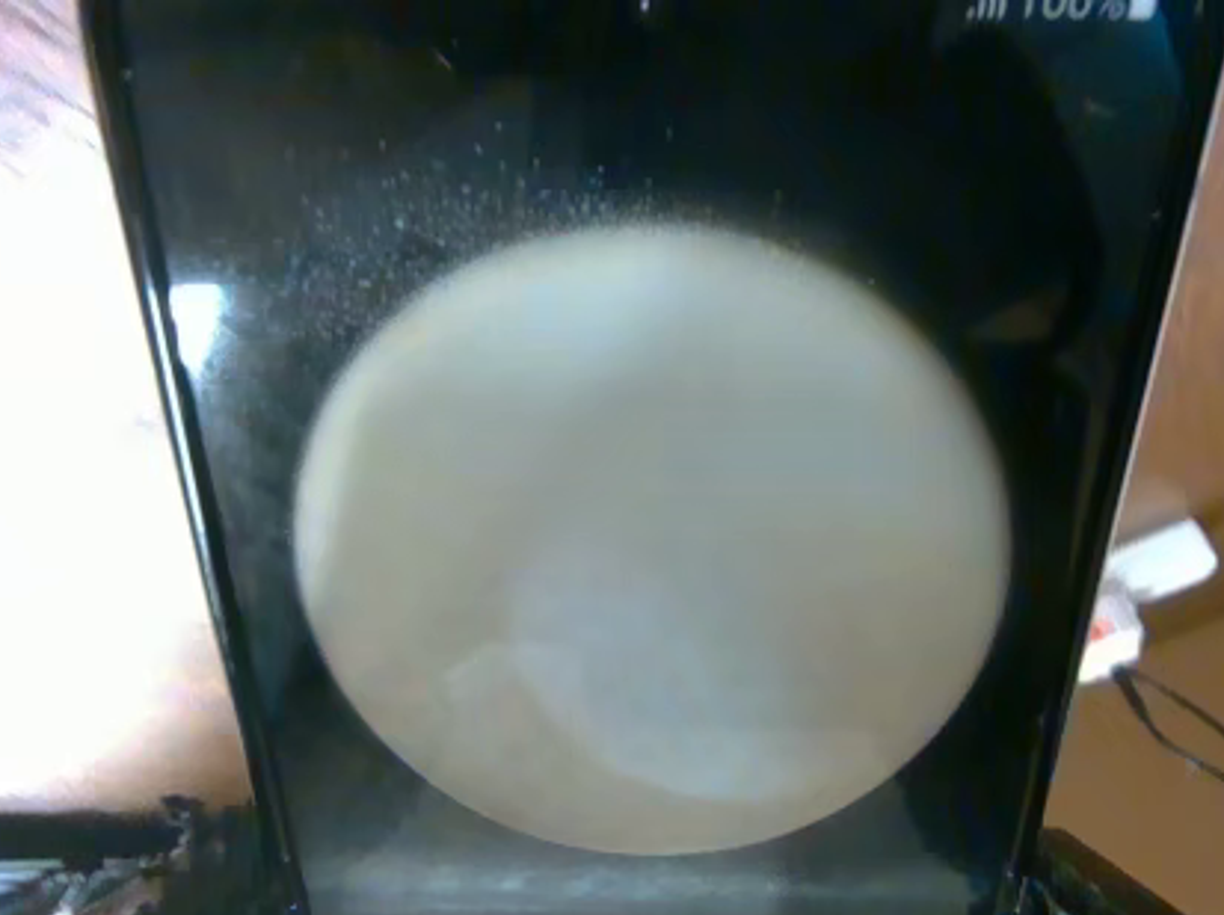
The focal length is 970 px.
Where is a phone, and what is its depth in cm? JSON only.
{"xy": [650, 534], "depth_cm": 7.4}
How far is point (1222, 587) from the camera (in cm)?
76.5
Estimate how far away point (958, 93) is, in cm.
6.2
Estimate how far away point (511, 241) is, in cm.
6.5
